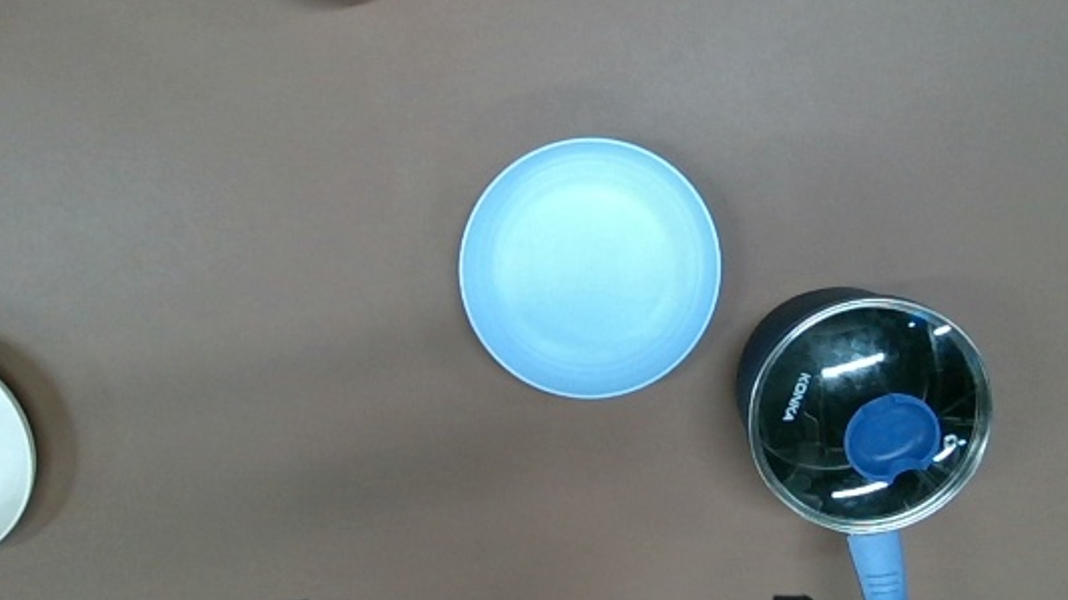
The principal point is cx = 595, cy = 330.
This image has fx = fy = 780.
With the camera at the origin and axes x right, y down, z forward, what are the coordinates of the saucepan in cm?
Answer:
[17.6, 5.4, 49.3]
